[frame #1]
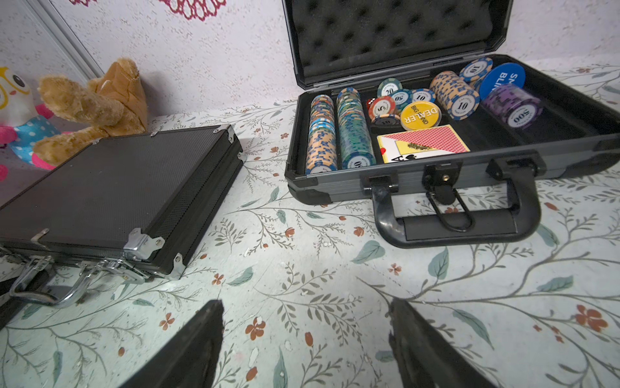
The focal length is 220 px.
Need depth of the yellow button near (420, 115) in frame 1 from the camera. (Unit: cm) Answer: Roughly 30 cm from the viewpoint.
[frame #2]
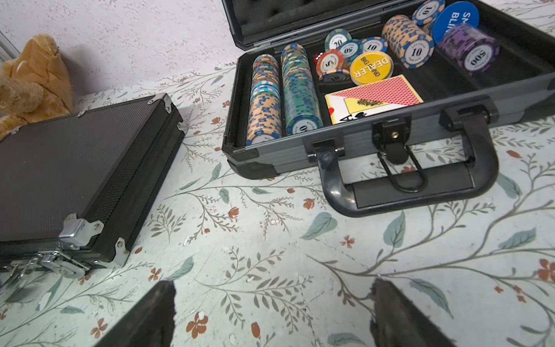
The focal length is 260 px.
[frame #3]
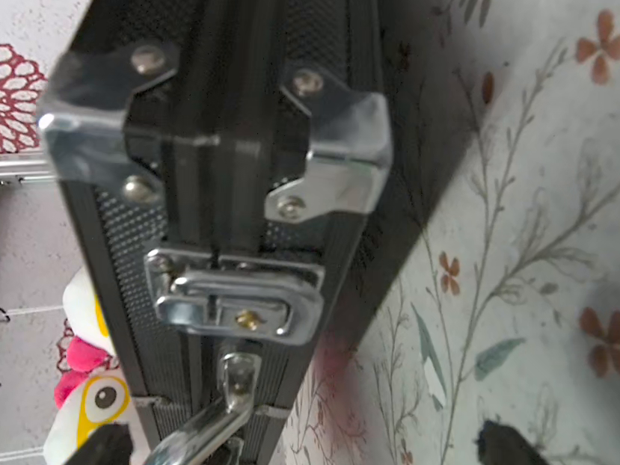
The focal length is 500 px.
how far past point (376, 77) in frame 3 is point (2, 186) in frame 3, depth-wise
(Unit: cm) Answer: Just about 58 cm.
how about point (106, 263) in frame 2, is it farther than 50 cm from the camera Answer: no
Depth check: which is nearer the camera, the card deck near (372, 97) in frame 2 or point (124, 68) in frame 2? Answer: The card deck near (372, 97) in frame 2 is nearer.
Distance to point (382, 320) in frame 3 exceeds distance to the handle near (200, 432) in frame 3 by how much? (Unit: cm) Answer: 4 cm farther.
